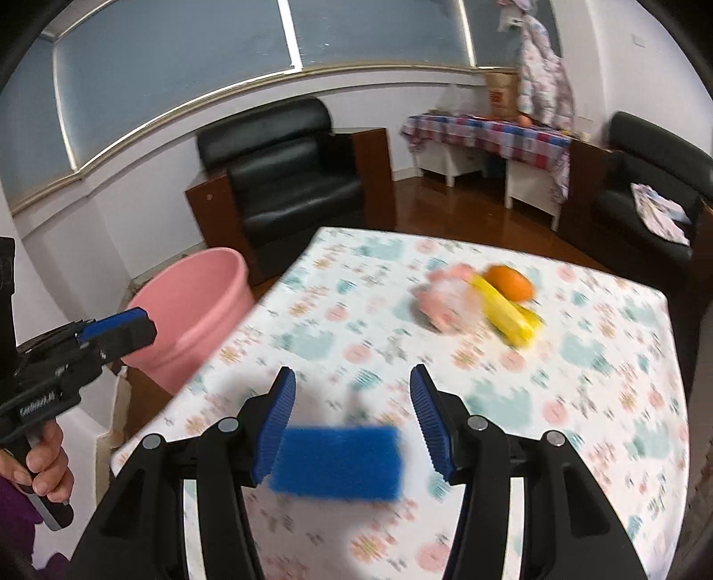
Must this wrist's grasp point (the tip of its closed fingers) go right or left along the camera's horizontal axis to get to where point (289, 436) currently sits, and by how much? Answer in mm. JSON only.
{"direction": "left", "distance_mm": 49}

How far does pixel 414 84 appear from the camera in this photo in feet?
5.12

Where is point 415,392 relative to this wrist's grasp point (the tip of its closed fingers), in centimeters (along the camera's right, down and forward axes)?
(2.4, 0.1, -2.1)

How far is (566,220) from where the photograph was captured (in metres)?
1.02

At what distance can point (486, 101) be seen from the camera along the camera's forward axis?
153.2 cm

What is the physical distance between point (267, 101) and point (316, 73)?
0.36 meters

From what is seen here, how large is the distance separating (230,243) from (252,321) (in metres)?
0.89

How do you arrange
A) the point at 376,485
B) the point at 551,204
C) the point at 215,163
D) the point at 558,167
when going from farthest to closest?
the point at 215,163 > the point at 551,204 > the point at 558,167 > the point at 376,485

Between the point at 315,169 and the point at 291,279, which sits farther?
the point at 315,169

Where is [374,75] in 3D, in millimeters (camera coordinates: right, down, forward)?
(138, -1563, 1402)

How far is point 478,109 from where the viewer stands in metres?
1.58

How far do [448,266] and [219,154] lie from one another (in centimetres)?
145.3

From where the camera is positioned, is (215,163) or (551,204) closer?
(551,204)

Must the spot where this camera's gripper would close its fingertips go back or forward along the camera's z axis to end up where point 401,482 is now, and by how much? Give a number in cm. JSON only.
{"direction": "forward", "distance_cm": 2.3}

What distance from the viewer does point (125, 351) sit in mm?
116

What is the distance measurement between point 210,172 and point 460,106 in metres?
1.62

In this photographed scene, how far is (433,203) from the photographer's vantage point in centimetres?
161.1

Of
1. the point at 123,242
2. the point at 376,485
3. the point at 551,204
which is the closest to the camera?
the point at 376,485

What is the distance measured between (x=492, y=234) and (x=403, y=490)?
53.87 inches

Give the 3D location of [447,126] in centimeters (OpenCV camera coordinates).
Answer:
(60.5, -115.2, 145.6)

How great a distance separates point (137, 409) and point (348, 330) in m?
1.06

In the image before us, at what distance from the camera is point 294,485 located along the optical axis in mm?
154

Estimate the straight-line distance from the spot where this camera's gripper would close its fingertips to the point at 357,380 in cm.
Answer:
9.9

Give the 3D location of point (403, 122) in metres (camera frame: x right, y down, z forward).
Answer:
(0.369, -1.366, 1.739)

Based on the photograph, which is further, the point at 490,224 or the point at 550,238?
the point at 490,224

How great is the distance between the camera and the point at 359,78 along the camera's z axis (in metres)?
1.38

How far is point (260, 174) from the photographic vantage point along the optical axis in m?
1.29
